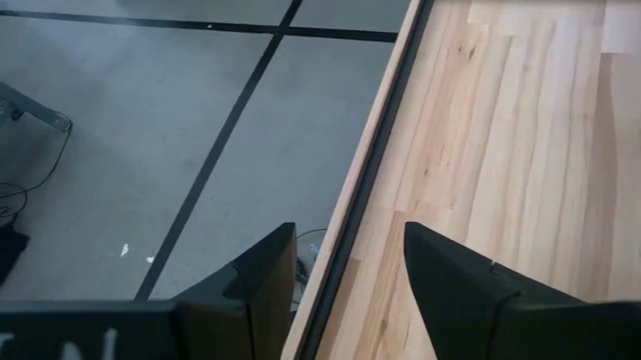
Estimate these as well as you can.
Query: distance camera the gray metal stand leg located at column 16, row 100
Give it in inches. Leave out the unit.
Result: 72.2
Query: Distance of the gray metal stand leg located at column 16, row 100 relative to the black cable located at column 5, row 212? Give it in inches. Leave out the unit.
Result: 25.9
